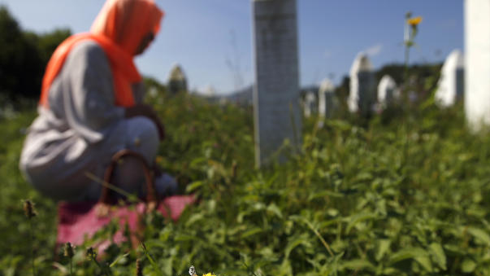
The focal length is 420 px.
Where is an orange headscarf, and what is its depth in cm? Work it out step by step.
Pixel: (113, 41)
Edge pixels: (46, 107), (153, 1)
Size in the image = √((153 - 46)² + (107 - 1)²) = 151 px
Physical size ≈ 64.2 cm
Distance from the camera = focal length × physical size / size in the image = 420 × 64.2 / 151 = 178.6 cm
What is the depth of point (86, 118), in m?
1.674
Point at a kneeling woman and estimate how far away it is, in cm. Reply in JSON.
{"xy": [96, 105], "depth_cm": 165.8}
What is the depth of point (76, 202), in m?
1.781
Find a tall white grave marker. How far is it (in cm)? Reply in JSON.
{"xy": [275, 63], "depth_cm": 224.4}
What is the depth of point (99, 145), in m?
1.696
